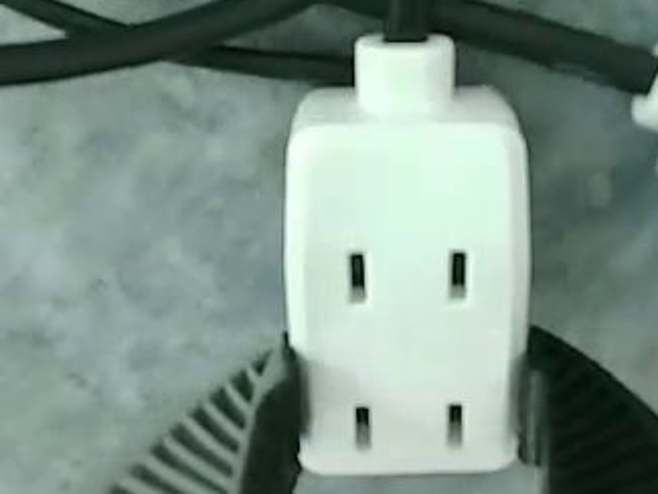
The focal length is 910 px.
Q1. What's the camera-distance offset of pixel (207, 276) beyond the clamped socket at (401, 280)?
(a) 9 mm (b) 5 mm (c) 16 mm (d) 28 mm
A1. (d)

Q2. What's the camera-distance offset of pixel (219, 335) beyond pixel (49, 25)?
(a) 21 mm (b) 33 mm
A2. (a)

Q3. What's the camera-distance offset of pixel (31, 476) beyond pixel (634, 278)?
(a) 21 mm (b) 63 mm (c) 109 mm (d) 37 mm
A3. (a)

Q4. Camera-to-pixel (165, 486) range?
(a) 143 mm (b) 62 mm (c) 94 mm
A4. (c)

